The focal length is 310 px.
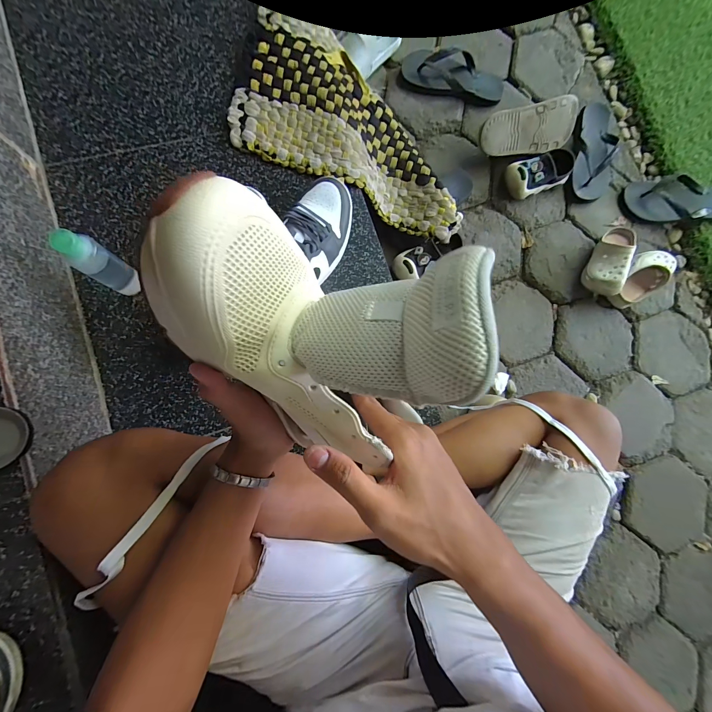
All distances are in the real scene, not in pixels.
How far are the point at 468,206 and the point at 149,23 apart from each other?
734 millimetres

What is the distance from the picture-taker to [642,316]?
2.581ft

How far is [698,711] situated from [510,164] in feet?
4.225

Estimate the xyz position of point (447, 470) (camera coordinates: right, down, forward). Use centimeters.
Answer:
(6.7, 8.4, 23.1)

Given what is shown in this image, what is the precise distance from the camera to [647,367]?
0.765 meters

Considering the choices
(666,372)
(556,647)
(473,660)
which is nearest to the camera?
(556,647)

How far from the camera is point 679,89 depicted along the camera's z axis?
83.2 centimetres

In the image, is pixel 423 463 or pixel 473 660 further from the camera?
pixel 473 660

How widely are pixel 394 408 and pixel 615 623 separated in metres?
0.817

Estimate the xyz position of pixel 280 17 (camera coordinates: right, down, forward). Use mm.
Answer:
(-142, -640, 595)

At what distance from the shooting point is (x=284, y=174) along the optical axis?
566 mm

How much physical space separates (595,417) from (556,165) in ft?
2.079

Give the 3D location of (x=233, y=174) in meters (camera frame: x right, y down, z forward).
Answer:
(-0.219, -0.323, 0.561)

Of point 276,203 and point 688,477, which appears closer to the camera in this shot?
point 276,203

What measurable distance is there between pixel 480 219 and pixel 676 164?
0.556 metres

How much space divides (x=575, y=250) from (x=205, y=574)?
3.155 ft

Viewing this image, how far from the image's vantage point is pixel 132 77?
1.846 ft

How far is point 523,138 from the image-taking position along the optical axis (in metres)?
0.753

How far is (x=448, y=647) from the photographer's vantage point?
1.096 ft

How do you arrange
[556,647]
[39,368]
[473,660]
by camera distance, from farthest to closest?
[39,368] → [473,660] → [556,647]

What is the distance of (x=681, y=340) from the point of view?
31.19 inches

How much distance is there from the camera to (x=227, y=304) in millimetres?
162

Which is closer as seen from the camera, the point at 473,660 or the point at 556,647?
the point at 556,647
